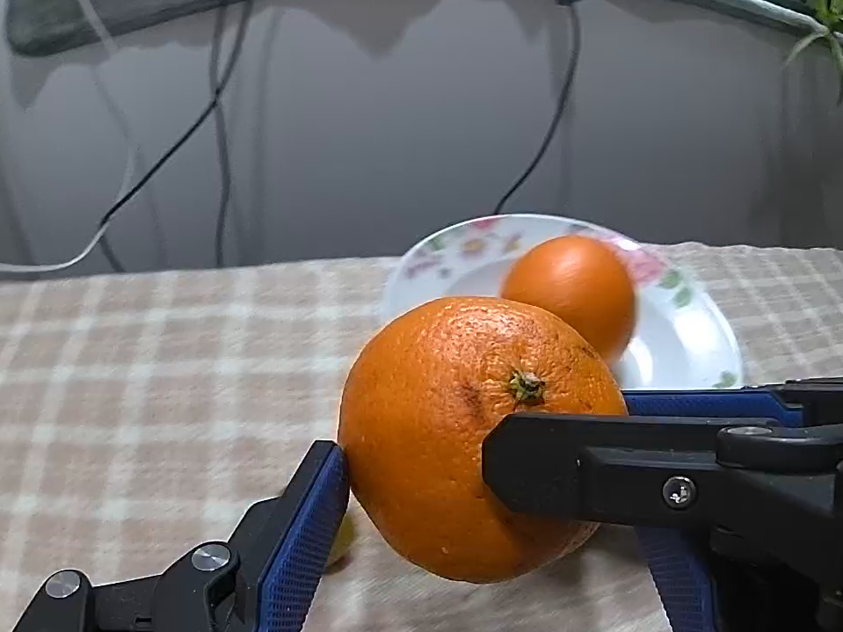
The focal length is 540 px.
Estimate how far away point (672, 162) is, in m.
0.518
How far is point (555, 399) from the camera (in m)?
0.113
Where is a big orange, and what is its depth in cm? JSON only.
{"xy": [476, 438], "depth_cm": 10.4}
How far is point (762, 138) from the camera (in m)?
0.523
